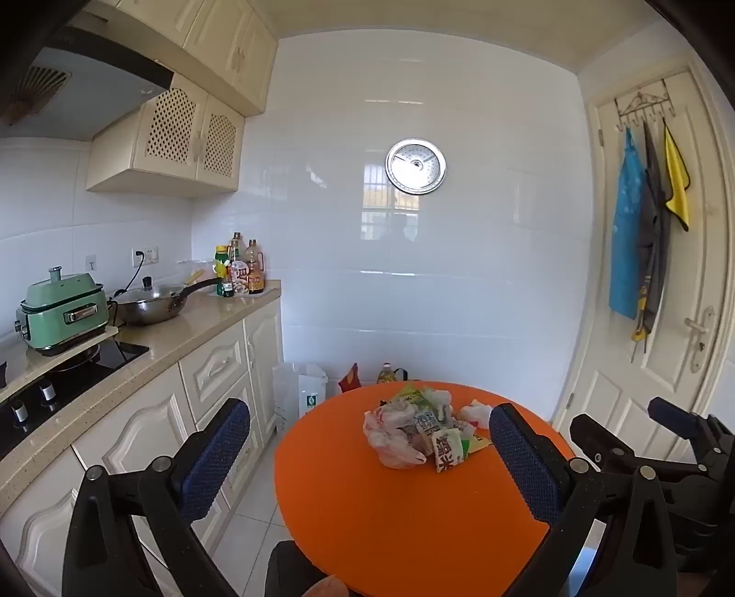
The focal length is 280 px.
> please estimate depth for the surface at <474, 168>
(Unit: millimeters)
I'd estimate 1177 millimeters.
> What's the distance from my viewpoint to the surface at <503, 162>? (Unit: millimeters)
The depth is 1130 millimeters.
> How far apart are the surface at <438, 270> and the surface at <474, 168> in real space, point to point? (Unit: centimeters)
54.0 centimeters
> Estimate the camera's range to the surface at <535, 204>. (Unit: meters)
1.132 meters or so.
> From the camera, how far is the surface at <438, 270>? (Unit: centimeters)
The surface at <438, 270> sits about 134.2 centimeters away.
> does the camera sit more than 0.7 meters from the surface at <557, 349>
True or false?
true
